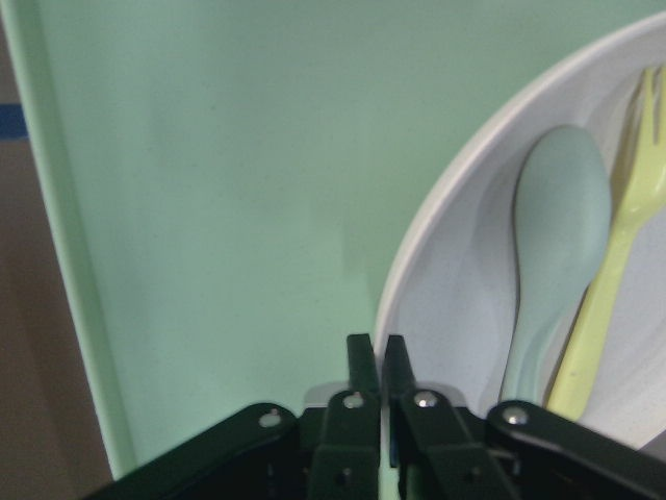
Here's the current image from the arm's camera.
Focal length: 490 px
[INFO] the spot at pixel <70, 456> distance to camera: 175 millimetres
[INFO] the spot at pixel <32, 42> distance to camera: 135 millimetres
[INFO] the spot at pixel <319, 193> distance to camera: 178 millimetres
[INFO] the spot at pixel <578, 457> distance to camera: 92 millimetres
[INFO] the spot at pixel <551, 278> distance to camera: 202 millimetres
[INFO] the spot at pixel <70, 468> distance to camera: 176 millimetres
